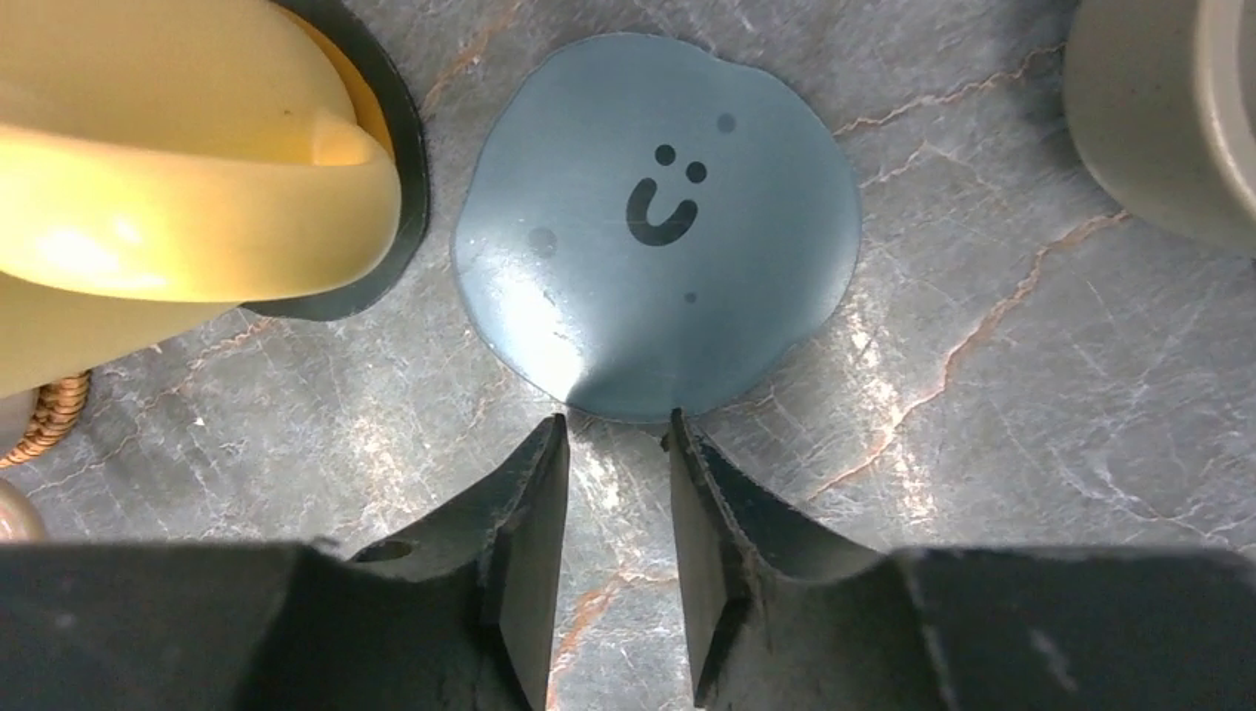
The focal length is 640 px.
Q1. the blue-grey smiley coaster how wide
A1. Approx. 8.4cm.

